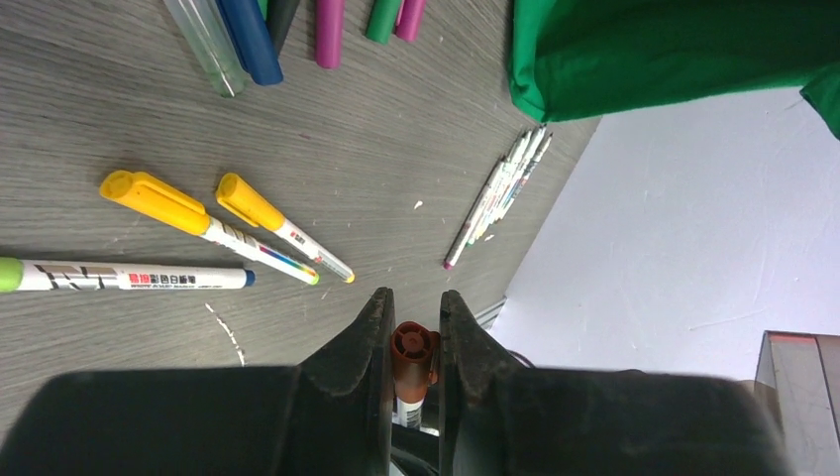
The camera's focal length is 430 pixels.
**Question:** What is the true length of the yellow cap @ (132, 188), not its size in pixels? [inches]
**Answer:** 1.6 inches

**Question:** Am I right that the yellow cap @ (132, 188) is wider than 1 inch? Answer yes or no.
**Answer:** No

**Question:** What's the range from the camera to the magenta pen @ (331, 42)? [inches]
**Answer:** 7.3 inches

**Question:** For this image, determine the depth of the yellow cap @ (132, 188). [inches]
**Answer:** 5.8 inches

